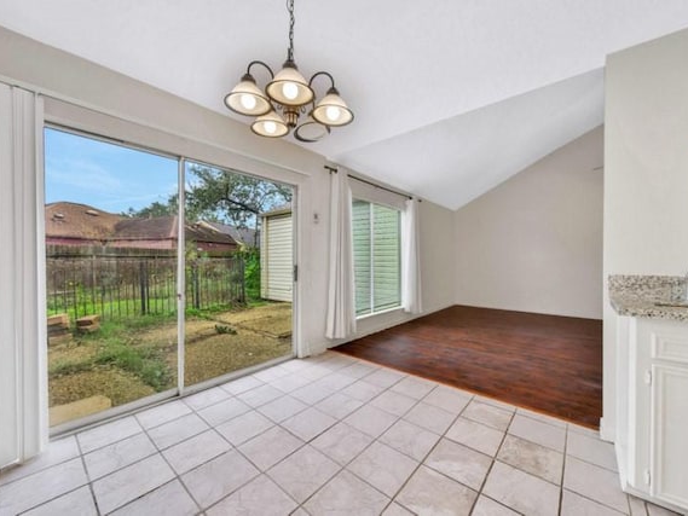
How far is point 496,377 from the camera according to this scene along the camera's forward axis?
2.66 meters

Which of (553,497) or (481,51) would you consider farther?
(481,51)

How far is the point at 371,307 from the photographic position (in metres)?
4.41

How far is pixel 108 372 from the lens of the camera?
2.16 meters

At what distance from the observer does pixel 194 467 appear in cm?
159

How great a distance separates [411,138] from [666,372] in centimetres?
282

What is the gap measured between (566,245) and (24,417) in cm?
701

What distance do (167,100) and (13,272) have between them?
1498 mm

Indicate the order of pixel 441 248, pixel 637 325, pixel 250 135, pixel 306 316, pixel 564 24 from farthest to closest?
1. pixel 441 248
2. pixel 306 316
3. pixel 250 135
4. pixel 564 24
5. pixel 637 325

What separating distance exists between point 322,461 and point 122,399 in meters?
1.64

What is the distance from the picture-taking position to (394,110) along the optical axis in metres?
2.49

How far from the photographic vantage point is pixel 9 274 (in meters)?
1.62

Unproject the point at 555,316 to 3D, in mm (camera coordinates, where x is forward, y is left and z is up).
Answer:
(5211, -4020, -1099)

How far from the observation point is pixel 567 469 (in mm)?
1506

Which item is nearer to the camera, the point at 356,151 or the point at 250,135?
the point at 250,135

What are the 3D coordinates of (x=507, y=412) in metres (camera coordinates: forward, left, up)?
(2.06, -1.22, -1.15)

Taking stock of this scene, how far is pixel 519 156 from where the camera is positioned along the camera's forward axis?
15.5ft

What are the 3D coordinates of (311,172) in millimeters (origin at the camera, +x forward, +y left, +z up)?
(3284, 369, 997)

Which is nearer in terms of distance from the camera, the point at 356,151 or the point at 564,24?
the point at 564,24

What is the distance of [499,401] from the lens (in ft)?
7.26

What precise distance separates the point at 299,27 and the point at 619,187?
213 cm

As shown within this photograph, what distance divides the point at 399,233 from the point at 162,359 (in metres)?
3.79

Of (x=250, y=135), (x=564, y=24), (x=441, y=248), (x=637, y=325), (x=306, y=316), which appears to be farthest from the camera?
(x=441, y=248)
